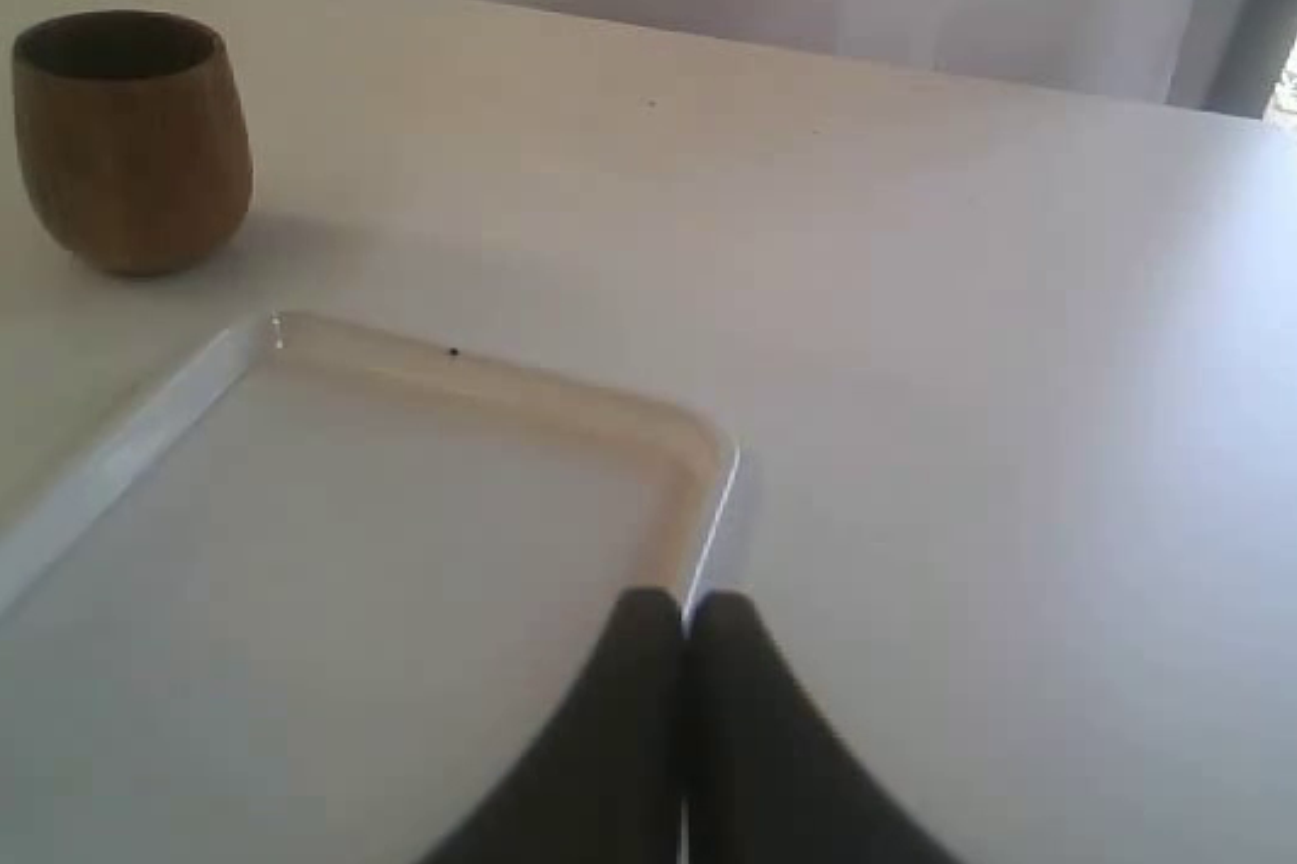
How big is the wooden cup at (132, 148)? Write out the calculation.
Actual size ≈ 9.7 cm
Endpoints: (113, 10), (151, 275)
Size in the image = √((151 - 113)² + (275 - 10)²) = 268 px
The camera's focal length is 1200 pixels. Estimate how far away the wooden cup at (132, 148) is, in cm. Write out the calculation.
Depth = focal length × actual size / size in the image = 1200 × 9.7 / 268 = 43.4 cm
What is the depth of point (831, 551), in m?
0.362
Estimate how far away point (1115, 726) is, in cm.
31.7
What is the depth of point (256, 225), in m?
0.484
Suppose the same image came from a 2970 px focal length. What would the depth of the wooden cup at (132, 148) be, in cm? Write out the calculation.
Depth = focal length × actual size / size in the image = 2970 × 9.7 / 268 = 107.5 cm
